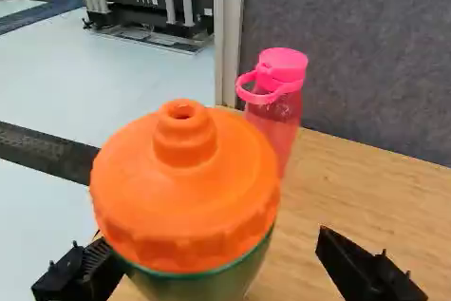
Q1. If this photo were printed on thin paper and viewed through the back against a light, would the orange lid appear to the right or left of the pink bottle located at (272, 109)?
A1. right

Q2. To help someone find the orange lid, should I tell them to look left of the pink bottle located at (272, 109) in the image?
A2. yes

